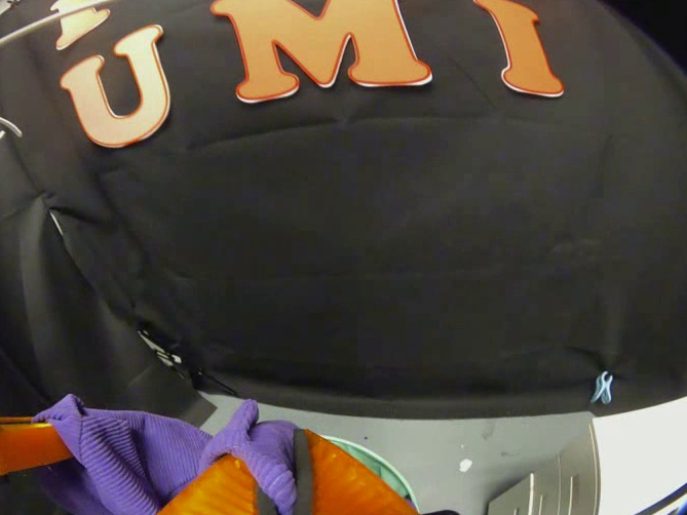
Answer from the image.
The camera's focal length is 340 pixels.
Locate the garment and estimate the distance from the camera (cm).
(x=131, y=458), 9 centimeters

